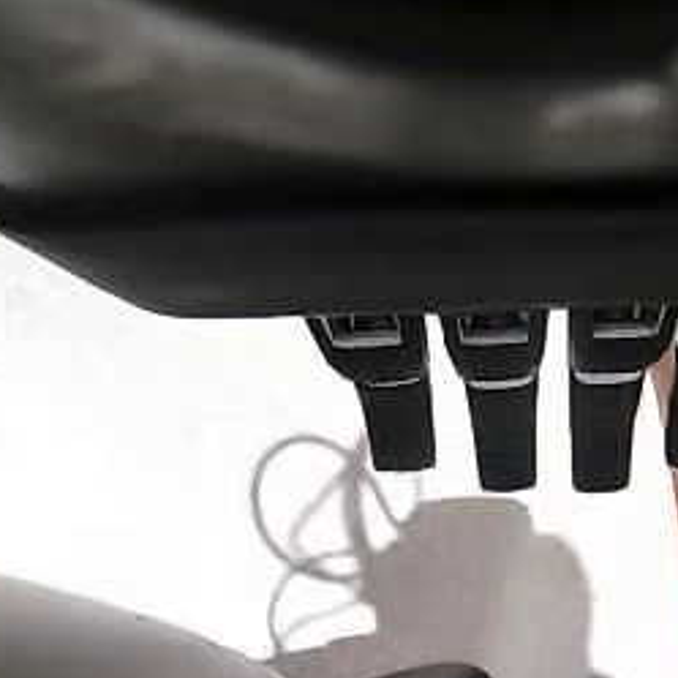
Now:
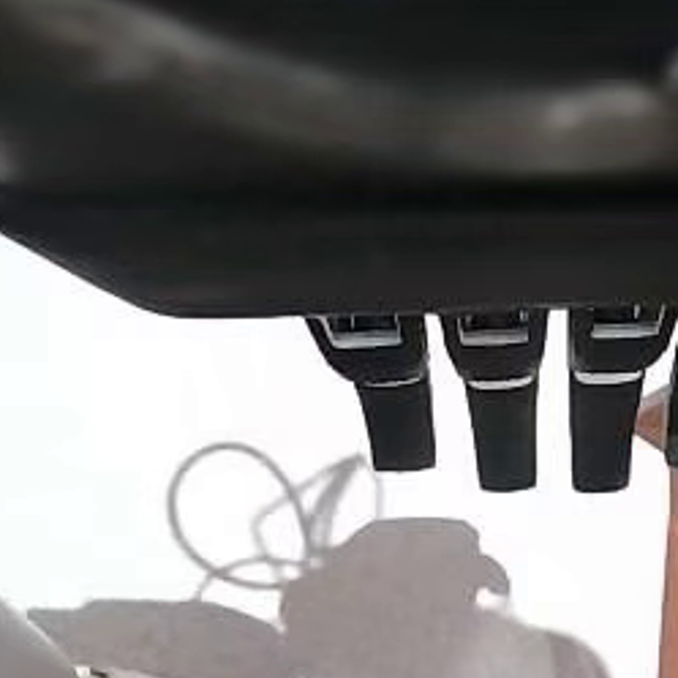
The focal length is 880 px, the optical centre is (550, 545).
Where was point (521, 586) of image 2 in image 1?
[537, 518]
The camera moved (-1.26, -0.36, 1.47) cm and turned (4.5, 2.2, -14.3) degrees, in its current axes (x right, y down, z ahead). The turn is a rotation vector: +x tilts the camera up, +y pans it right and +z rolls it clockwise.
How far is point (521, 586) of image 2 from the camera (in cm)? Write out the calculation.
Same point in image 1: (537, 518)
Lens distortion: small
With the camera's turn undone = (537, 518) rotated by (-4.5, -2.2, 14.3) degrees = (502, 580)
Shift in x = 502 - 521 = -19 px
Pixels from centre = 502 - 550 = -48 px
Depth = (focal length * move right - pixels from centre * move ahead) / shift = (880 * (-1.26) - (-48) * 1.47) / (-19) = (-1108.8 - (-70.56)) / (-19) = -1038.24 / (-19) = 54.6 cm
